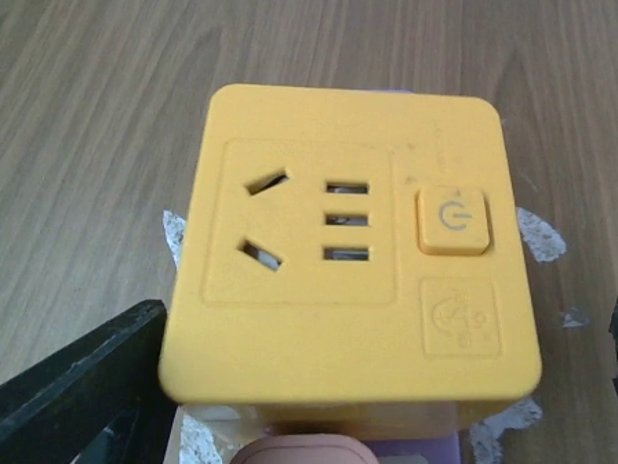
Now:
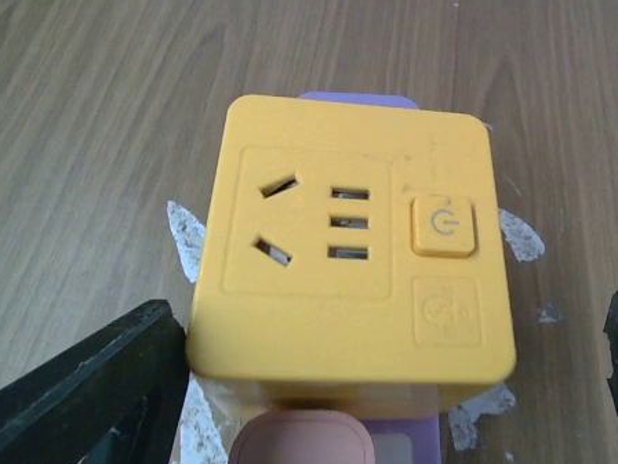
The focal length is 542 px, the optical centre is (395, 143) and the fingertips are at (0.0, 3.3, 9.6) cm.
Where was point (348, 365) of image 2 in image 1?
[348, 382]
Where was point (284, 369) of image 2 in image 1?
[274, 389]
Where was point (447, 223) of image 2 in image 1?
[457, 216]
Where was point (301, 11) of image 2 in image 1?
[299, 10]
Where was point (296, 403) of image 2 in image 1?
[296, 426]
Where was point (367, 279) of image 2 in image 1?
[368, 283]
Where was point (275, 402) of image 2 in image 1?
[273, 425]
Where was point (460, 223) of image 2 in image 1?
[471, 216]
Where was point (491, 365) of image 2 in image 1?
[513, 376]
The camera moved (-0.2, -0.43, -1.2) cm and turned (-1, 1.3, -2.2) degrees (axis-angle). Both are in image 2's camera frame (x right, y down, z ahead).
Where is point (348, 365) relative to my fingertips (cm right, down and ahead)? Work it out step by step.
Same point in image 1: (348, 382)
Lens distortion: small
Without the rotation = (348, 382) rotated by (1, -1.3, 2.2) degrees = (327, 369)
Shift in x = 327 − 348 = -21 px
Pixels from centre = 327 − 395 = -68 px
Depth = (focal length × move right − pixels from centre × move ahead) / shift = (542 × (-0.2) − (-68) × (-1.2)) / (-21) = (-108.4 − 81.6) / (-21) = -190 / (-21) = 9.0 cm
Right of the camera = (x − centre x) × depth / focal length = (348 − 395) × 9.0 / 542 = -0.8 cm
Down from the camera = (y − centre y) × depth / focal length = (365 − 143) × 9.0 / 542 = 3.7 cm
Offset = (right, down, depth) − fingertips = (-0.8, 3.7, 9.0) − (0.0, 3.3, 9.6) = (-0.8, 0.4, -0.6) cm
Would closing now pinch that exact spot? yes
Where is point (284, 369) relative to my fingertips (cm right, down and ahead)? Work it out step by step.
Same point in image 1: (274, 389)
Lens distortion: small
Without the rotation = (274, 389) rotated by (1, -1.3, 2.2) degrees = (253, 374)
Shift in x = 253 − 284 = -31 px
Pixels from centre = 253 − 395 = -142 px
Depth = (focal length × move right − pixels from centre × move ahead) / shift = (542 × (-0.2) − (-142) × (-1.2)) / (-31) = (-108.4 − 170.4) / (-31) = -278.8 / (-31) = 9.0 cm
Right of the camera = (x − centre x) × depth / focal length = (284 − 395) × 9.0 / 542 = -1.8 cm
Down from the camera = (y − centre y) × depth / focal length = (369 − 143) × 9.0 / 542 = 3.8 cm
Offset = (right, down, depth) − fingertips = (-1.8, 3.8, 9.0) − (0.0, 3.3, 9.6) = (-1.8, 0.5, -0.6) cm
Would closing now pinch that exact spot? yes
